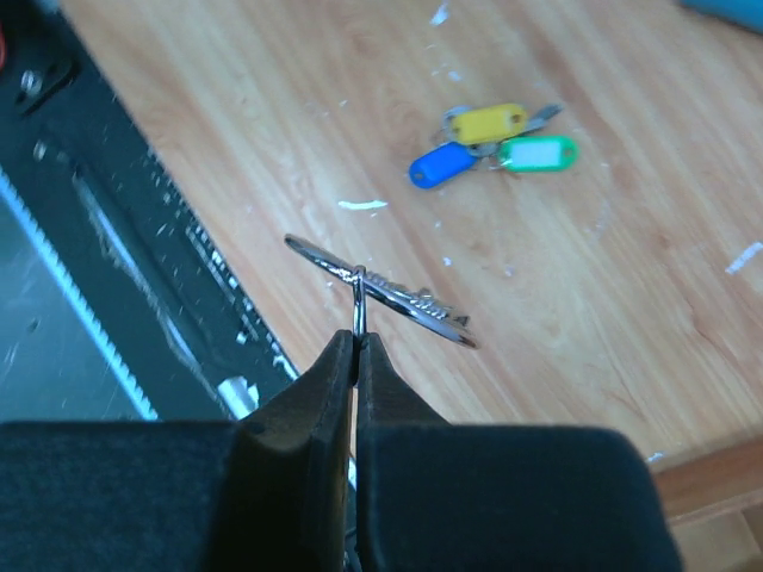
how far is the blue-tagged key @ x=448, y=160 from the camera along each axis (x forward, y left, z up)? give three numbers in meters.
[0.309, -0.047, 0.082]
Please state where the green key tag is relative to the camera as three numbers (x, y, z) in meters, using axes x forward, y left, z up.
[0.301, -0.110, 0.085]
